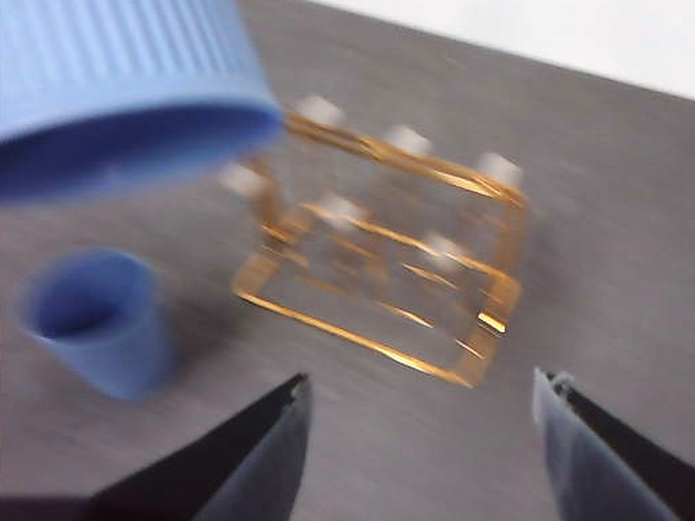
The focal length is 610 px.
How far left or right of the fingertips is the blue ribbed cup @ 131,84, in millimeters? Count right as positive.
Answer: -67
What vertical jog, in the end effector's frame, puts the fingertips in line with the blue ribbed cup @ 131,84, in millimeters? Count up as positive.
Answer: 62
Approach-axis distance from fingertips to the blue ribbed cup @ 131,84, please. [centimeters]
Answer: 2.6
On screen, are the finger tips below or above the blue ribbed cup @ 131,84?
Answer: below
